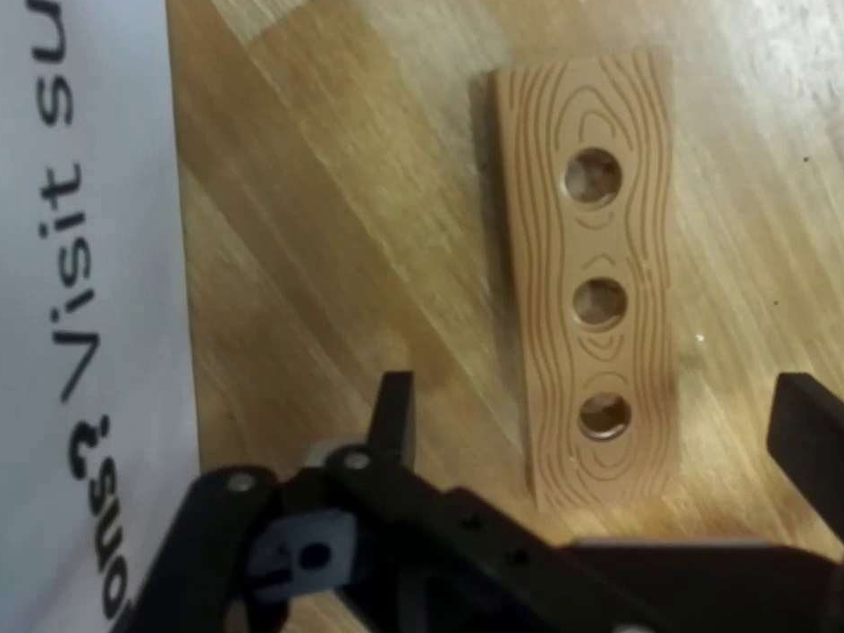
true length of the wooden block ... 4 inches
